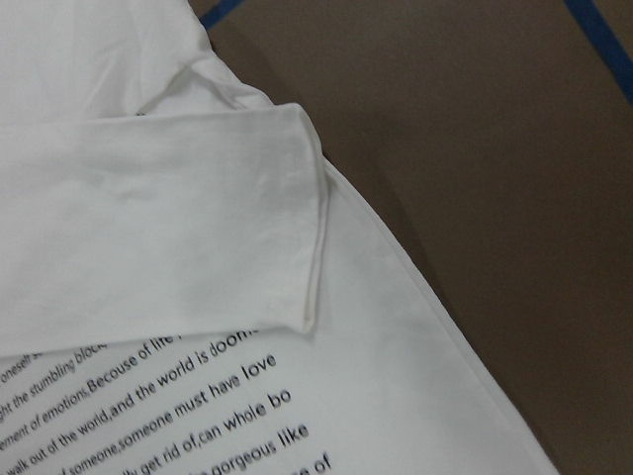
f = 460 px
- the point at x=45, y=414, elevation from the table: 0.0 in.
